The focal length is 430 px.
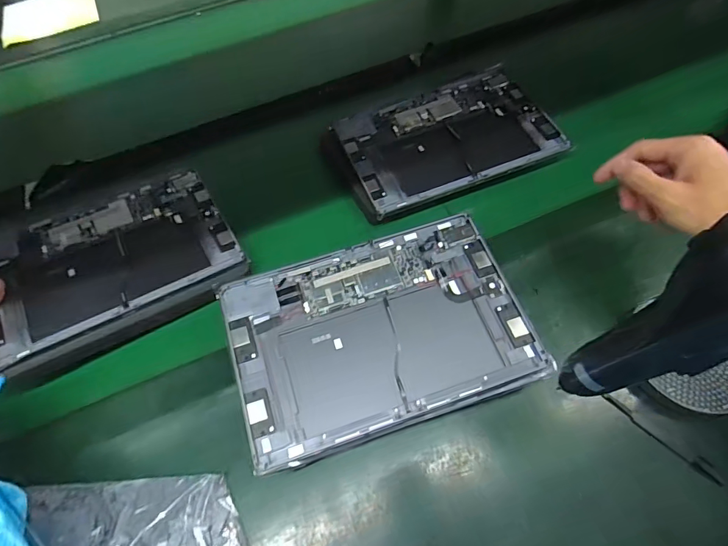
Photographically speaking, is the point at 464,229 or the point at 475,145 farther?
the point at 475,145

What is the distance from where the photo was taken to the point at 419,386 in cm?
36.5

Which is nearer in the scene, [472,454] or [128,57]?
[472,454]

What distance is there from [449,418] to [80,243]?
1.417 ft

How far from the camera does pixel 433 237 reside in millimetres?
426

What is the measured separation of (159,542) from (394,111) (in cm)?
52.5

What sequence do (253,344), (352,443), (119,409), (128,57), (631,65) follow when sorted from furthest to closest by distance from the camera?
(631,65), (128,57), (119,409), (253,344), (352,443)

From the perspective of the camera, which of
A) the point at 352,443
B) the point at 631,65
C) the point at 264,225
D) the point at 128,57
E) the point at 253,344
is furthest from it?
the point at 631,65

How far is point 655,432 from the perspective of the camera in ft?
1.271

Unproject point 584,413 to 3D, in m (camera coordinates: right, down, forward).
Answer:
(0.207, 0.132, 0.403)

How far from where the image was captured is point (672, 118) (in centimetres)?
67.6

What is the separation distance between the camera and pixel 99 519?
35.2 cm

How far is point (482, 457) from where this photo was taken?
0.382m

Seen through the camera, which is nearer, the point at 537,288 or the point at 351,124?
the point at 537,288

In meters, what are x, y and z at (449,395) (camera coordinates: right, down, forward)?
(0.071, 0.102, 0.358)

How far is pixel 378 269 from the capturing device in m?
0.409

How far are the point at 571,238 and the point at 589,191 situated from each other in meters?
0.095

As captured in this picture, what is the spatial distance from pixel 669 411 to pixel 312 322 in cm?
33.8

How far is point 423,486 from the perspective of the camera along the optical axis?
37.4 centimetres

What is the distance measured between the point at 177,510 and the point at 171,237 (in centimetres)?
27.7

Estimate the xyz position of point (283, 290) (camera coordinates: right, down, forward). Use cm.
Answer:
(-7.5, 1.6, 40.2)

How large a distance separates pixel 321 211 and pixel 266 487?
305 millimetres

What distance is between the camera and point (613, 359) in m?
0.250
